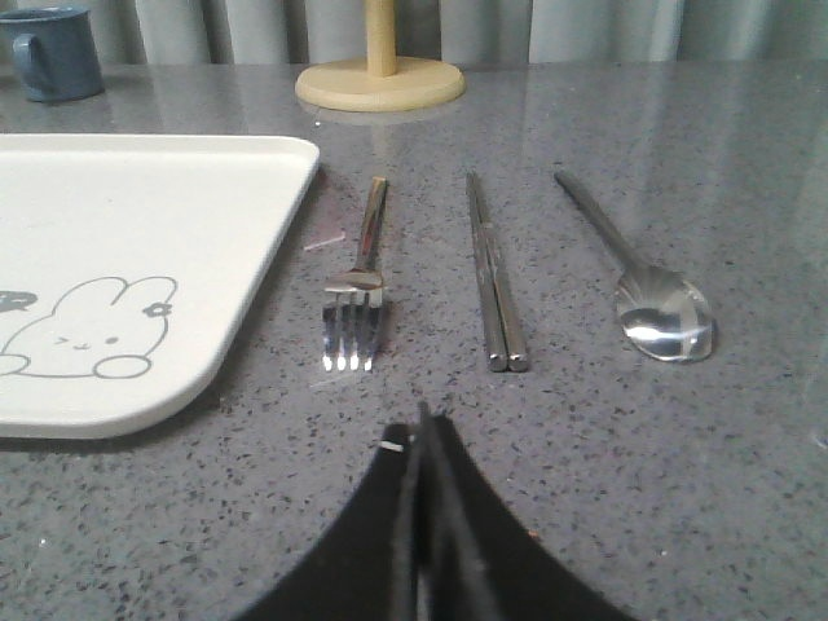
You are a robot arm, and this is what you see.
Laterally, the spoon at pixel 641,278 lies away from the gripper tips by 92 millimeters to the right.
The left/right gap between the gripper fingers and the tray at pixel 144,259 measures 130 millimeters to the left.
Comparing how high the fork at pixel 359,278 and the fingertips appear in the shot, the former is higher.
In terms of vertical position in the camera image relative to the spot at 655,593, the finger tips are further up.
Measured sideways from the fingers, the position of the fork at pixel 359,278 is 24 millimeters to the left.
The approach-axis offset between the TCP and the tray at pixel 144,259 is 190 millimeters.
